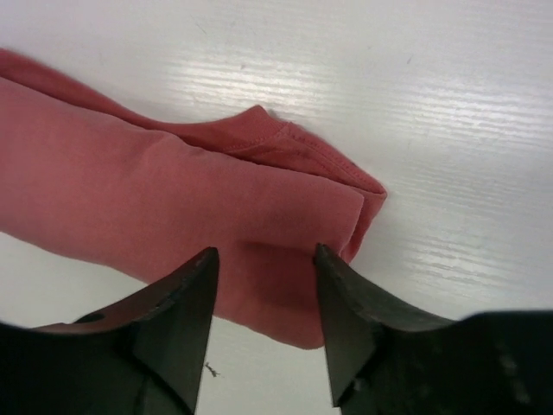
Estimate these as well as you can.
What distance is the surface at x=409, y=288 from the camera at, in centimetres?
It's about 19.6 cm away.
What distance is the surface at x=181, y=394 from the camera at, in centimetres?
That's 9.2 cm.
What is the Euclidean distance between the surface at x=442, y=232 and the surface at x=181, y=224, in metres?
Close to 0.139 m.
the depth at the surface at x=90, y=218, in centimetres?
Roughly 17.3 cm.
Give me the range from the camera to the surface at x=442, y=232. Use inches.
It's about 7.3 in away.
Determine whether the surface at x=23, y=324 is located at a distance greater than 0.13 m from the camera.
yes
